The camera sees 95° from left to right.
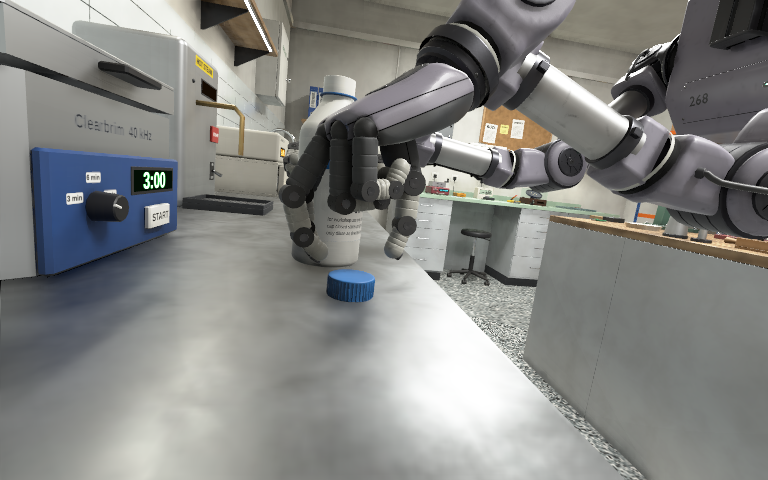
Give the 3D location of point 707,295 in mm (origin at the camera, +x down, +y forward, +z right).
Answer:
(184, 1176, 1075)

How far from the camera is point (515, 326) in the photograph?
272.1 centimetres

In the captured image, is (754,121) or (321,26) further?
(321,26)

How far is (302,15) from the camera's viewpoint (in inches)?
143.06

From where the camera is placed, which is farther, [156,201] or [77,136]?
[156,201]

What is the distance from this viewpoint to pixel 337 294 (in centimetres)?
27.0

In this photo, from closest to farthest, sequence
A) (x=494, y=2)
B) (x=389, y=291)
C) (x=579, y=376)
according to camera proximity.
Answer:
(x=494, y=2), (x=389, y=291), (x=579, y=376)

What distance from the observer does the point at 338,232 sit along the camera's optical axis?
0.352 meters

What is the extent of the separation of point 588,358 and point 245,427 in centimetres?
190.3

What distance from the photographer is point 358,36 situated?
371.9cm

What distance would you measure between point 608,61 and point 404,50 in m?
2.462

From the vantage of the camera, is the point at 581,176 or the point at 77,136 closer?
the point at 77,136

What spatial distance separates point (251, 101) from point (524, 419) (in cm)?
245.4

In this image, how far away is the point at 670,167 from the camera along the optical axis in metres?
0.335

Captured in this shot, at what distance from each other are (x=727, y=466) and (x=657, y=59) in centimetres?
121.9

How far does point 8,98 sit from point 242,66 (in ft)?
6.752

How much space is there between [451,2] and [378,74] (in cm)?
98.1

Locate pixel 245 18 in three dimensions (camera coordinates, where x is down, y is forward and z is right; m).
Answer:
(-0.908, 1.451, -0.568)

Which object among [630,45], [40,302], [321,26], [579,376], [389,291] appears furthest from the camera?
[630,45]

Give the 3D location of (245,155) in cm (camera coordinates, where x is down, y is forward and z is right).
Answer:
(-26.2, 109.6, -42.9)

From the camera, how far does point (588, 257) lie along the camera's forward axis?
1.719m

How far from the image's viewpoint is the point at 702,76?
2.035 feet

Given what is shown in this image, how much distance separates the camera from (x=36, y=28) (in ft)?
0.719
